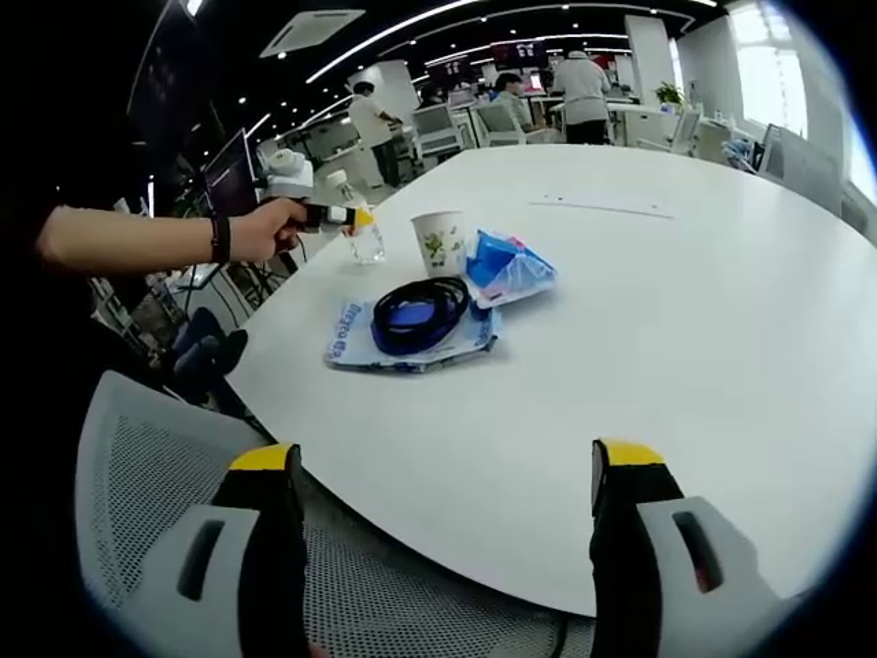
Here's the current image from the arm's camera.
Prompt: Set the gripper width for the paper cup at (440, 232): how wide is it? Use inches. Reply in plain English.
Response: Somewhere near 2.3 inches.

Prompt: Tell me the distance from the viewpoint to the paper cup at (440, 232). Use inches. Reply in plain English.
Response: Depth: 13.1 inches.

